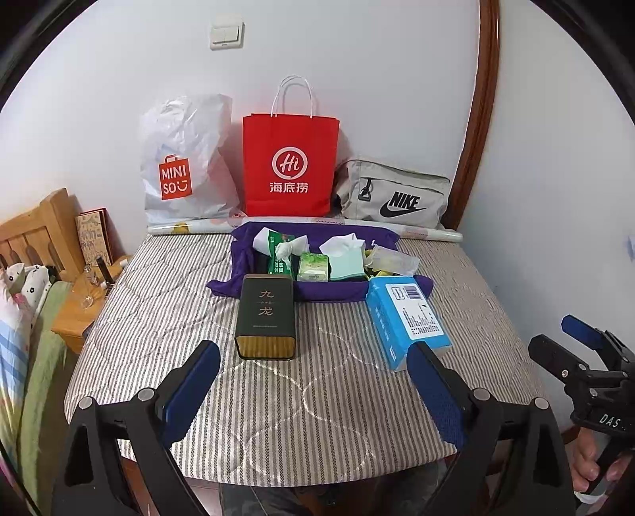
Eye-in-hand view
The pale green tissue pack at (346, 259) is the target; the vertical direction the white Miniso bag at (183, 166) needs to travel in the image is down.
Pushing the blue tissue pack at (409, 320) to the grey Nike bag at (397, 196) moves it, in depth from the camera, farther
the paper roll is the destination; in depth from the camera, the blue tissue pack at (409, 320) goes farther
